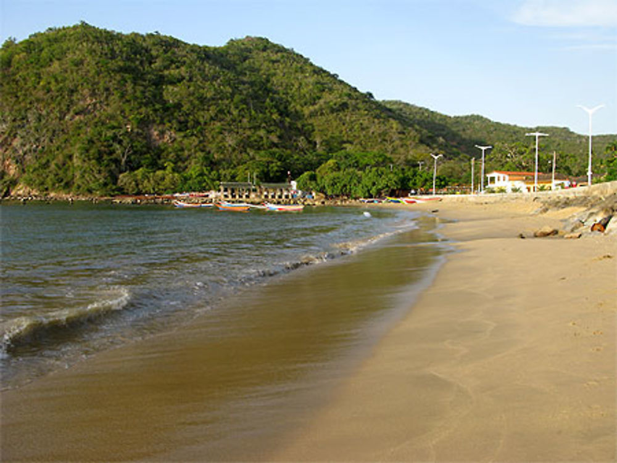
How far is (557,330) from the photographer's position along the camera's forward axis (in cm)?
683

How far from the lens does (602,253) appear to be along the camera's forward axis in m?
13.4

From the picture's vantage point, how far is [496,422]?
169 inches

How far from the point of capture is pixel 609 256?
12414 mm

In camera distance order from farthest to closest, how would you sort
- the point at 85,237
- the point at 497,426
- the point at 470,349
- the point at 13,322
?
the point at 85,237
the point at 13,322
the point at 470,349
the point at 497,426

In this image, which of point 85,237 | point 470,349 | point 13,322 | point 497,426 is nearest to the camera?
point 497,426

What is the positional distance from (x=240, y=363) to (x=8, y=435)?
2.72 meters

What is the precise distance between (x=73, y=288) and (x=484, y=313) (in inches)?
396

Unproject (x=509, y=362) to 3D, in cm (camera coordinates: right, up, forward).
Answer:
(224, -145, 577)

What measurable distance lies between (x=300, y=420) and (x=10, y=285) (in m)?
12.3

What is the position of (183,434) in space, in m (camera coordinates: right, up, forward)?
(-1.08, -1.76, 4.50)

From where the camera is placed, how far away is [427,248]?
2164 centimetres

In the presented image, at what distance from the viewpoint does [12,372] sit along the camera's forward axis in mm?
6512

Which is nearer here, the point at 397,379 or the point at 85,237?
the point at 397,379

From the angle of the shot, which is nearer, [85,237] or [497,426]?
[497,426]

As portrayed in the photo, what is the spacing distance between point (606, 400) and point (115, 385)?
4991 millimetres

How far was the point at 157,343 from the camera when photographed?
312 inches

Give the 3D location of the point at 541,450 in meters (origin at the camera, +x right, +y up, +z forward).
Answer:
(1.71, -1.61, 3.81)

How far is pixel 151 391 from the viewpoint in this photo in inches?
223

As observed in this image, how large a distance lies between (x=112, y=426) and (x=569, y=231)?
21381 millimetres

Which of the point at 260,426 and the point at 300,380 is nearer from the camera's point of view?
the point at 260,426

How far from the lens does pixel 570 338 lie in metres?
6.38

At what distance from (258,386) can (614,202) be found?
2567 centimetres
